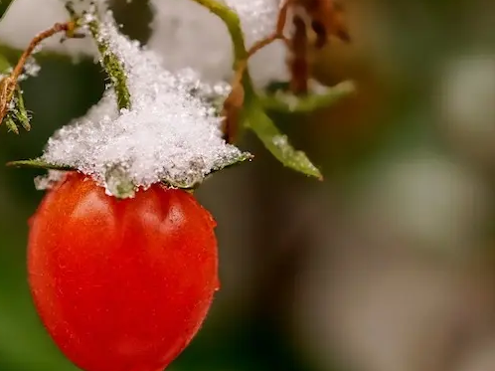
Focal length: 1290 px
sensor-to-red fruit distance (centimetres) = 14.0
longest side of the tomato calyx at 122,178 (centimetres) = 2.6
